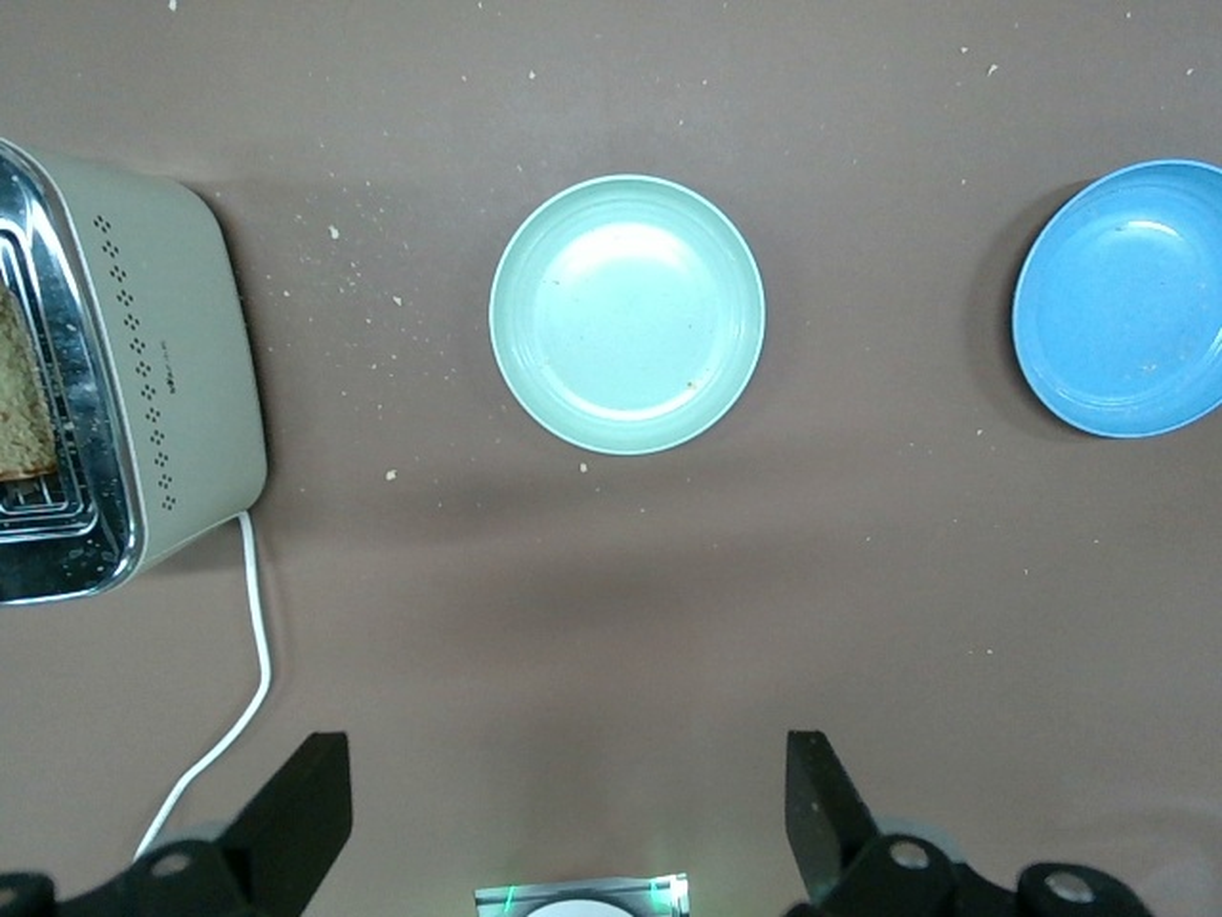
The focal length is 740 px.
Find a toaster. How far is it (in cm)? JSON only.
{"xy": [117, 268], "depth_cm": 40.1}
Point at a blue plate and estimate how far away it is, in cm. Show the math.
Position in the image: (1117, 297)
Edges: (1116, 172), (1116, 436)
Size in pixels = 436 - 172 = 264 px
True size ≈ 19.1 cm
Depth = focal length × true size / size in pixels = 740 × 19.1 / 264 = 53.5 cm
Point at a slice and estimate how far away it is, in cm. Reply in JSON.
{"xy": [27, 438], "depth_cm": 39.0}
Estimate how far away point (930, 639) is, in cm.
62.1
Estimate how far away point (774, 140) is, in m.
0.53
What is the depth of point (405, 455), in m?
0.58
